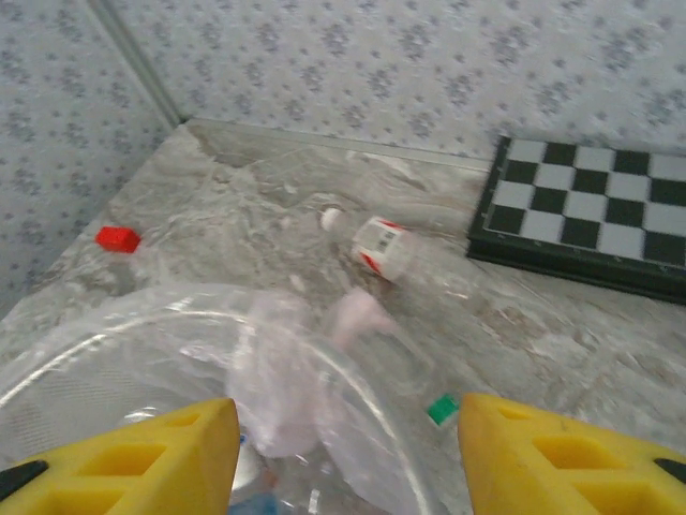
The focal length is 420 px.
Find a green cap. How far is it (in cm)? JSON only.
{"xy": [441, 409], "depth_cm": 38.3}
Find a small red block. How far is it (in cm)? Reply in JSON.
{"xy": [117, 238], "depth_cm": 65.0}
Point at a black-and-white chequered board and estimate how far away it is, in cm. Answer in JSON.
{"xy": [591, 209], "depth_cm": 47.5}
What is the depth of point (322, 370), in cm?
18.2
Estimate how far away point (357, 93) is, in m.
0.638
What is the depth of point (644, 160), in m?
0.496
